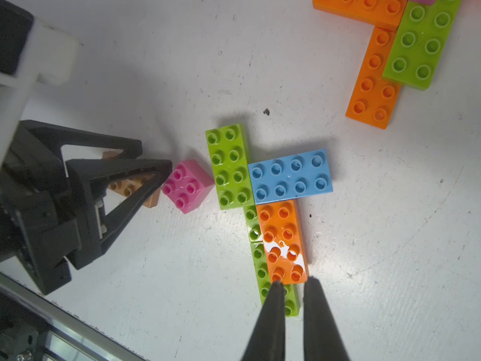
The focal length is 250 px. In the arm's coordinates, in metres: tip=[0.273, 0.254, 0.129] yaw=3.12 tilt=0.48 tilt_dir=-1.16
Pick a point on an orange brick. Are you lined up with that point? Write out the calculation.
Orange brick: at (283, 240)
Where the gripper would land: (303, 206)
Offset right in the image ≈ -0.015 m
Offset up in the image ≈ -0.022 m
Image right, in the arm's axes = (cos(yaw), sin(yaw)) = (cos(3.12), sin(3.12)) = (-1.000, 0.022)
Image up, in the arm's axes = (-sin(yaw), cos(yaw)) = (-0.022, -1.000)
Move = offset right * image right + offset up * image up = -0.015 * (-1.000, 0.022) + (-0.022) * (-0.022, -1.000) = (0.015, 0.022) m
Target = tip + move = (0.273, 0.254) + (0.015, 0.022) = (0.288, 0.276) m
Distance to move = sqrt(0.015^2 + 0.022^2) = 0.027 m
Lined up (within 0.02 m)? 0.027 >= 0.02, so no
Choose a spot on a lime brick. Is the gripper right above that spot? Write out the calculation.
Lime brick: at (228, 168)
Where the gripper would land: (303, 206)
Offset right in the image ≈ -0.061 m
Offset up in the image ≈ 0.029 m
Image right, in the arm's axes = (cos(yaw), sin(yaw)) = (cos(3.12), sin(3.12)) = (-1.000, 0.022)
Image up, in the arm's axes = (-sin(yaw), cos(yaw)) = (-0.022, -1.000)
Move = offset right * image right + offset up * image up = -0.061 * (-1.000, 0.022) + 0.029 * (-0.022, -1.000) = (0.060, -0.030) m
Target = tip + move = (0.273, 0.254) + (0.060, -0.030) = (0.333, 0.224) m
Distance to move = sqrt(0.060^2 + (-0.030)^2) = 0.067 m
Lined up (within 0.02 m)? 0.067 >= 0.02, so no
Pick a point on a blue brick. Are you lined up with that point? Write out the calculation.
Blue brick: at (290, 176)
Where the gripper would land: (303, 206)
Offset right in the image ≈ -0.010 m
Offset up in the image ≈ 0.026 m
Image right, in the arm's axes = (cos(yaw), sin(yaw)) = (cos(3.12), sin(3.12)) = (-1.000, 0.022)
Image up, in the arm's axes = (-sin(yaw), cos(yaw)) = (-0.022, -1.000)
Move = offset right * image right + offset up * image up = -0.010 * (-1.000, 0.022) + 0.026 * (-0.022, -1.000) = (0.009, -0.026) m
Target = tip + move = (0.273, 0.254) + (0.009, -0.026) = (0.282, 0.228) m
Distance to move = sqrt(0.009^2 + (-0.026)^2) = 0.028 m
Lined up (within 0.02 m)? 0.028 >= 0.02, so no
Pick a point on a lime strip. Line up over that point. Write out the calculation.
Lime strip: at (259, 262)
Where the gripper would land: (303, 206)
Offset right in the image ≈ -0.036 m
Offset up in the image ≈ -0.046 m
Image right, in the arm's axes = (cos(yaw), sin(yaw)) = (cos(3.12), sin(3.12)) = (-1.000, 0.022)
Image up, in the arm's axes = (-sin(yaw), cos(yaw)) = (-0.022, -1.000)
Move = offset right * image right + offset up * image up = -0.036 * (-1.000, 0.022) + (-0.046) * (-0.022, -1.000) = (0.037, 0.045) m
Target = tip + move = (0.273, 0.254) + (0.037, 0.045) = (0.310, 0.299) m
Distance to move = sqrt(0.037^2 + 0.045^2) = 0.058 m
Lined up to begin with (within 0.02 m)? 0.058 >= 0.02, so no
